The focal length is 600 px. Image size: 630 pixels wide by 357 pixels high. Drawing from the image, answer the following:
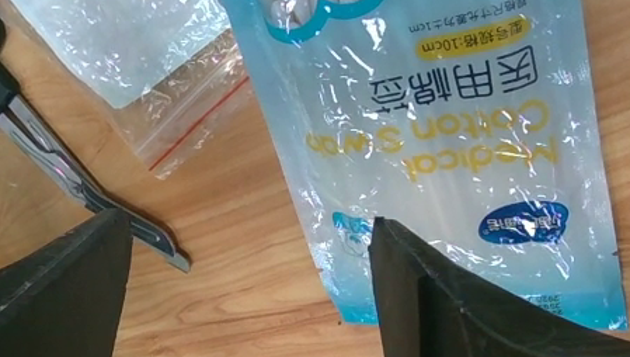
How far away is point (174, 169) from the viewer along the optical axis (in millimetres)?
220

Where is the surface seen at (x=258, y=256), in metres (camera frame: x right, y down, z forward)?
(-0.022, 0.029, 0.229)

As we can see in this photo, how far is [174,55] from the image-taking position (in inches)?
7.44

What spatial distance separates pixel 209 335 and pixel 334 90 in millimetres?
145

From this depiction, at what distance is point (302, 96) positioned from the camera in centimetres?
17.1

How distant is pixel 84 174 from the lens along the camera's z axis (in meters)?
0.237

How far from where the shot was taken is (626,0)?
0.145 m

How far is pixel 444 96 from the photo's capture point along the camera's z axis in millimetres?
159

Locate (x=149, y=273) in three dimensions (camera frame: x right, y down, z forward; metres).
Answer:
(-0.072, 0.041, 0.257)

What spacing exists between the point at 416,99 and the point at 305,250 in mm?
82

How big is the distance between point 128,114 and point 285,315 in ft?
0.326

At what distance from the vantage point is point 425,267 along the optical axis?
0.104m

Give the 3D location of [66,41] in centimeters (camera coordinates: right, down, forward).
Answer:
(-8.5, -4.7, 19.7)

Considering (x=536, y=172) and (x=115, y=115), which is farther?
(x=115, y=115)

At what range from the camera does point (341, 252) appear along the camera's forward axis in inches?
7.93

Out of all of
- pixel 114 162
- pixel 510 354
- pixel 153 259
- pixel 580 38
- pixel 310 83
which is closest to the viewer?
pixel 510 354

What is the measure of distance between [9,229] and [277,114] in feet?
0.561

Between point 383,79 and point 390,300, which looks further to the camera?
point 383,79

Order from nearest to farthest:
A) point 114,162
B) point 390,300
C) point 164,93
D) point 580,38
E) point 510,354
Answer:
point 510,354, point 390,300, point 580,38, point 164,93, point 114,162

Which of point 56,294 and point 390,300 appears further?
point 390,300

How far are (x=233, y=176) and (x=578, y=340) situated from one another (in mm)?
154

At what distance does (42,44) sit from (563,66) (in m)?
0.172

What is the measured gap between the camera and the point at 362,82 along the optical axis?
0.161 m
